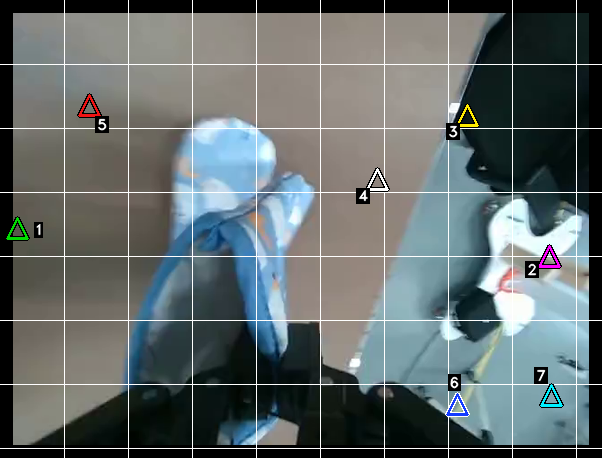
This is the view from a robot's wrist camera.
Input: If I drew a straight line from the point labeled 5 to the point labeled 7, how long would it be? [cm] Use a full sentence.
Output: As the crow flies, the point labeled 5 to the point labeled 7 is 427.5 cm.
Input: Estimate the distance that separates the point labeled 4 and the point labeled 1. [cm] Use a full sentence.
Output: As the crow flies, the point labeled 4 to the point labeled 1 is 43.4 cm.
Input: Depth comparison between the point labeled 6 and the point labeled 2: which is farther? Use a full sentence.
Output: Of the point labeled 6 and the point labeled 2, the more remote from the camera is the point labeled 6.
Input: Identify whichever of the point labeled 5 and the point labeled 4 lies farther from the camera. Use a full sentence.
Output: Comparing the point labeled 5 with the point labeled 4, the object at greater depth is the point labeled 4.
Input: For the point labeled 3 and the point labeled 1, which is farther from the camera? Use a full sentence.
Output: Seen from the camera, of the point labeled 3 and the point labeled 1 the further one is the point labeled 3.
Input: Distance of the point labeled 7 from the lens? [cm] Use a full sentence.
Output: The point labeled 7 sits 330.2 cm from the camera.
